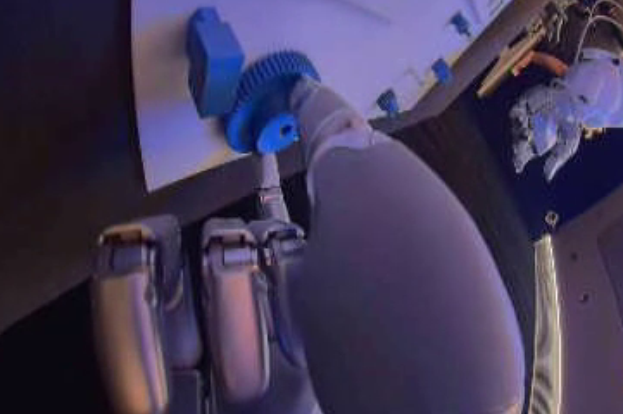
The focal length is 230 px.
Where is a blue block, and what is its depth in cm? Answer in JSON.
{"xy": [214, 54], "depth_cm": 5.8}
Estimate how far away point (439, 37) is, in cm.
20.6
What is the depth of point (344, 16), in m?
0.11
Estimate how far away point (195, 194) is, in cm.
17.3
